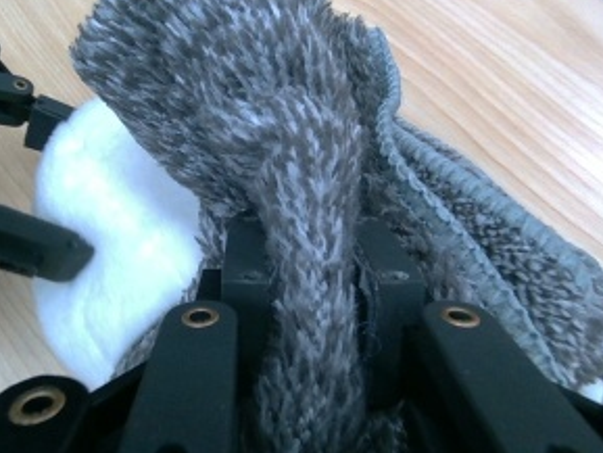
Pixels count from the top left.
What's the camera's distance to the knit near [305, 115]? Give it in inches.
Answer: 3.4 inches
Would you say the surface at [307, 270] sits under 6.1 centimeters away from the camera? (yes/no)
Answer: no
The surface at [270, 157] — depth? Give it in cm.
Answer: 8.6 centimeters
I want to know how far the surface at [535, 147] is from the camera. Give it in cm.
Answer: 25.7 centimeters
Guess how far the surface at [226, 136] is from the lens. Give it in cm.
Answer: 8.9 centimeters
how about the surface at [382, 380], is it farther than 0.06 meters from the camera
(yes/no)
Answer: yes
